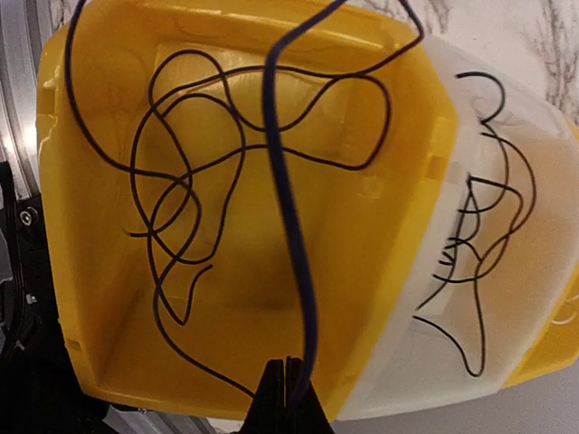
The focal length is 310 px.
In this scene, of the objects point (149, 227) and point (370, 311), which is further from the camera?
point (149, 227)

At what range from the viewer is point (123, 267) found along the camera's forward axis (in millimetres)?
140

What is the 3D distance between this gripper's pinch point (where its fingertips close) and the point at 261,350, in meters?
0.061

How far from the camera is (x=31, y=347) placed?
110mm

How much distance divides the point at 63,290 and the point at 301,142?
123 millimetres

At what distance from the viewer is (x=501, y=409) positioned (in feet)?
0.783

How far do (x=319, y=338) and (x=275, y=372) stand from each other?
0.058 metres

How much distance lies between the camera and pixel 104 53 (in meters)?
0.081

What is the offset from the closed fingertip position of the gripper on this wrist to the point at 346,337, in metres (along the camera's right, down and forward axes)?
(0.024, -0.004, 0.018)

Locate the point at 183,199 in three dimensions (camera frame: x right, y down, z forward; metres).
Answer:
(-0.051, -0.008, 0.154)

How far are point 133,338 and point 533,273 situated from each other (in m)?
0.225

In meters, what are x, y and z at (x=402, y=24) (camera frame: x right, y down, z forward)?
(0.050, -0.079, 0.107)

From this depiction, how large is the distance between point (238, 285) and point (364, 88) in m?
0.125

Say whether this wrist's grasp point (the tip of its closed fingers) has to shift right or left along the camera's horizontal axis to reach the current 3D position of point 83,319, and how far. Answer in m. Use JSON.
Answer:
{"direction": "left", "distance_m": 0.077}

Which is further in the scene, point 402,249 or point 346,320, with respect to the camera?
point 346,320

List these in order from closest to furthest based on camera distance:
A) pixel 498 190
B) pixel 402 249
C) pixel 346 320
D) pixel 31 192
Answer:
pixel 402 249 < pixel 346 320 < pixel 31 192 < pixel 498 190

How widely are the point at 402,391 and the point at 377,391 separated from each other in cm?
1.5

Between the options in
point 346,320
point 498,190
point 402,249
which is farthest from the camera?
point 498,190

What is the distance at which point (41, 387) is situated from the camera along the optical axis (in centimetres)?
8.7

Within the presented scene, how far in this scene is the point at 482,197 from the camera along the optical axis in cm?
17.5

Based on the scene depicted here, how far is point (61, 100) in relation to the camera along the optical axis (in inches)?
2.59

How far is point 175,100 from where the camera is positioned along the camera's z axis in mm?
137

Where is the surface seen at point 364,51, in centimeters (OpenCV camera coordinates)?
(3.1, -6.1, 10.3)

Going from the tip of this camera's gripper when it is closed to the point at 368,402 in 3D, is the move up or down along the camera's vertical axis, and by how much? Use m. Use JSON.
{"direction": "down", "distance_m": 0.038}

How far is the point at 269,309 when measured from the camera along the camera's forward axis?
0.605 ft

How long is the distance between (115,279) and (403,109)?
14.1 centimetres

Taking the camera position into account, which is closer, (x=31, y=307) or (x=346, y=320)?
(x=346, y=320)
